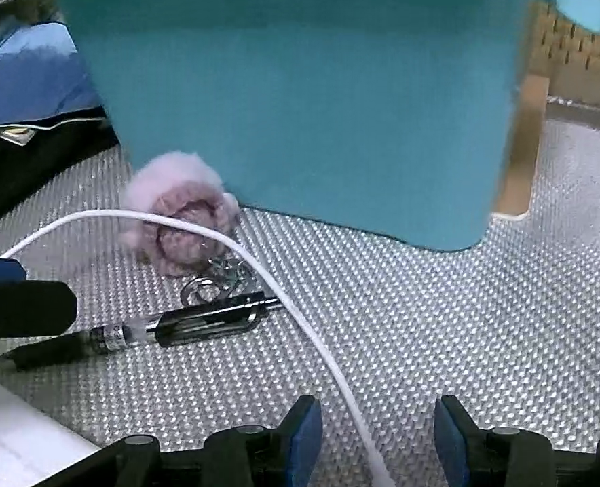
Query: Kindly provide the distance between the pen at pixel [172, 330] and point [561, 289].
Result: 170 mm
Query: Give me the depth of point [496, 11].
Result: 146 mm
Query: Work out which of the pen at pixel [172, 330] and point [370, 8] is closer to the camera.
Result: point [370, 8]
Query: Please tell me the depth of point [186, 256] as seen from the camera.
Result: 229 mm
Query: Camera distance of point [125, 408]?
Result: 190 mm
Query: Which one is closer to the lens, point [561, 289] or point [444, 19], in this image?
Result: point [444, 19]
